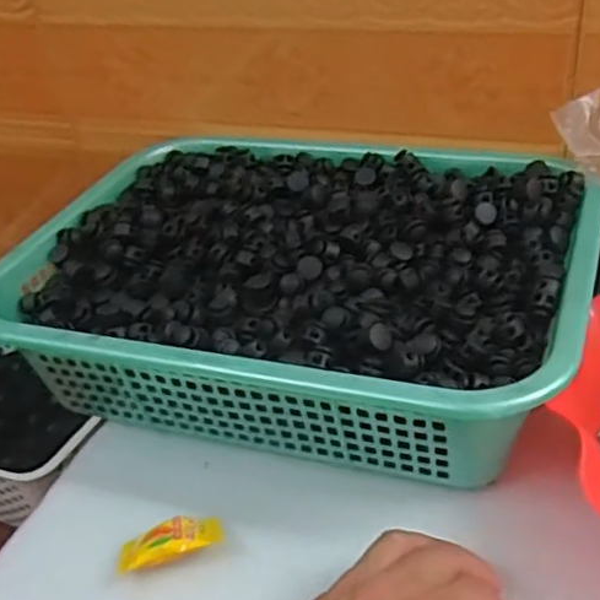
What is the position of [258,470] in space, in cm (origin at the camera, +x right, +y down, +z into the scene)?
(-2.7, 11.1, 49.2)

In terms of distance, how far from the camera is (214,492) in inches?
18.80

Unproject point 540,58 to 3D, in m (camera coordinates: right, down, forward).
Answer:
(0.172, -0.172, 0.552)

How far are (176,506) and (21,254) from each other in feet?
0.707

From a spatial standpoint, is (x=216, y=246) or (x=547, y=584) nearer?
(x=547, y=584)

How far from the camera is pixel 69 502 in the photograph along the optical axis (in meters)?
0.474

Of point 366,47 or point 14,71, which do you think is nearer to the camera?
point 366,47

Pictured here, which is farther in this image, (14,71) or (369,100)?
(14,71)

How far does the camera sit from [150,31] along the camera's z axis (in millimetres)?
658

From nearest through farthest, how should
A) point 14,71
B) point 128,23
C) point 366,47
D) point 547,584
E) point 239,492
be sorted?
point 547,584
point 239,492
point 366,47
point 128,23
point 14,71

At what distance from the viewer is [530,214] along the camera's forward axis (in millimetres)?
524

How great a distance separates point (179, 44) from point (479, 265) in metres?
0.330

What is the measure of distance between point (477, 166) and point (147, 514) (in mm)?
364

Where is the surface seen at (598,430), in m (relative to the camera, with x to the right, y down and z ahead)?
(0.178, 0.078, 0.447)

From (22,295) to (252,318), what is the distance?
0.169m

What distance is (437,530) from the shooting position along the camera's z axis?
43.6 cm

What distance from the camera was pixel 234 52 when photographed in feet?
2.128

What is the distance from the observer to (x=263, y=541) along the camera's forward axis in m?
0.447

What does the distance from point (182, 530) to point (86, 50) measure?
1.460 feet

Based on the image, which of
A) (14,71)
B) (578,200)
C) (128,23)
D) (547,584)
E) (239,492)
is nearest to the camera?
(547,584)

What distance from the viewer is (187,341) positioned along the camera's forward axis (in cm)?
47.5

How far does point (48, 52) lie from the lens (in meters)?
0.708

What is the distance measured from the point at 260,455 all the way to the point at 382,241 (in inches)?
6.71
